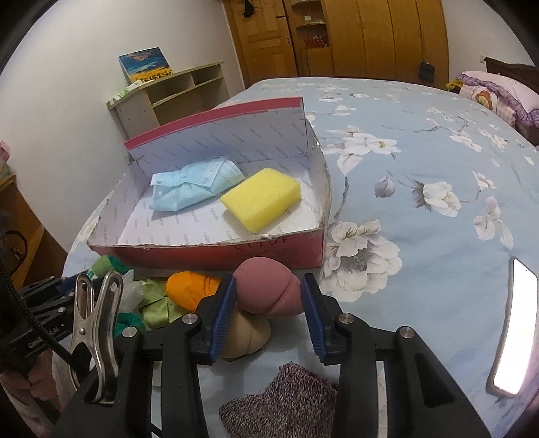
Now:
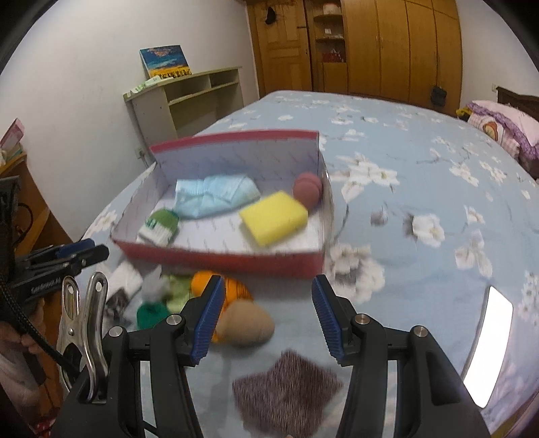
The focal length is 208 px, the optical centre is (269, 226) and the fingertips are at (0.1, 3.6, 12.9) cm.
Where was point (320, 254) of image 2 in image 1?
[319, 234]
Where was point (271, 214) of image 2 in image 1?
[258, 194]
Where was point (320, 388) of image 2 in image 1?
[331, 411]
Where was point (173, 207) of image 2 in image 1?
[151, 203]
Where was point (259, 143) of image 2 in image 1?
[236, 120]
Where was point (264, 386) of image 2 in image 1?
[259, 413]
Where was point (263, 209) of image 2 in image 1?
[248, 190]
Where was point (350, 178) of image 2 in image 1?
[346, 150]
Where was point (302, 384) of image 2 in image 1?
[308, 408]
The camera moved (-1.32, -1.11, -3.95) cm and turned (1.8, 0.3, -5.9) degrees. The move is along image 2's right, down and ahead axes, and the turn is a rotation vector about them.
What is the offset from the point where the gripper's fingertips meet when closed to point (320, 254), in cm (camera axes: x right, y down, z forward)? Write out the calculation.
Same point in image 1: (319, 234)
Lens distortion: small
Without the rotation = (319, 234) rotated by (-1.8, -0.3, 5.9) degrees = (317, 246)
Shift in y = 246 - 254 = -8 px, too small to triangulate
Depth ~ 17.6 cm
Right of the camera = (x - centre x) * depth / focal length = (320 - 269) * 17.6 / 208 = 4.3 cm
Down from the camera = (y - centre y) * depth / focal length = (254 - 226) * 17.6 / 208 = 2.4 cm
Offset = (right, down, depth) - fingertips = (4.3, 2.4, 17.6) - (0.1, 3.6, 12.9) = (4.2, -1.2, 4.7) cm
If I closed now, would that point be between the fingertips? no
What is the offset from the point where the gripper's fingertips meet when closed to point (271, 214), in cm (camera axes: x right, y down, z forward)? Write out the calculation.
Same point in image 1: (258, 194)
Lens distortion: small
Without the rotation = (258, 194) rotated by (-1.8, -0.3, 5.9) degrees = (260, 200)
Shift in y = 200 - 214 = -14 px
Pixels from centre = 200 - 226 = -26 px
Depth = (focal length * move down - pixels from centre * move ahead) / shift = (208 * (-1.11) - (-26) * (-3.95)) / (-14) = (-230.88 - 102.7) / (-14) = -333.58 / (-14) = 23.8 cm
Right of the camera = (x - centre x) * depth / focal length = (271 - 269) * 23.8 / 208 = 0.2 cm
Down from the camera = (y - centre y) * depth / focal length = (214 - 226) * 23.8 / 208 = -1.4 cm
Offset = (right, down, depth) - fingertips = (0.2, -1.4, 23.8) - (0.1, 3.6, 12.9) = (0.1, -5.0, 10.9) cm
If I closed now, would that point be between the fingertips? no
